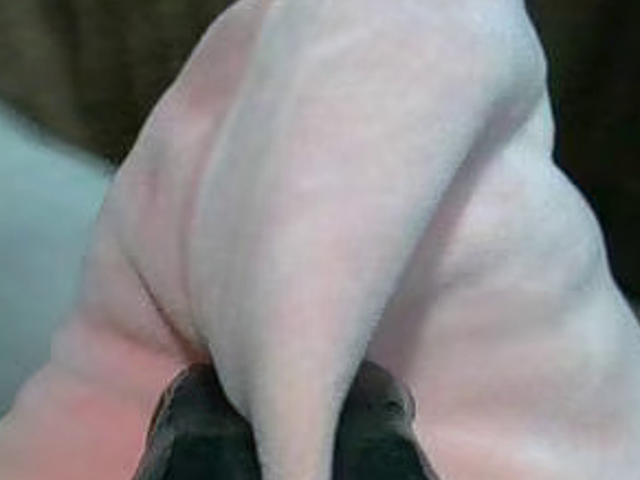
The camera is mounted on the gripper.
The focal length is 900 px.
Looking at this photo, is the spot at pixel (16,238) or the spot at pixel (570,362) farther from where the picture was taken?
The spot at pixel (16,238)

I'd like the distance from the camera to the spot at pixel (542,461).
4.5 in

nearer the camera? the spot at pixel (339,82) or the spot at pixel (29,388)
The spot at pixel (339,82)

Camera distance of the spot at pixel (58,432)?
5.0 in

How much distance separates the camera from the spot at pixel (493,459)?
4.4 in

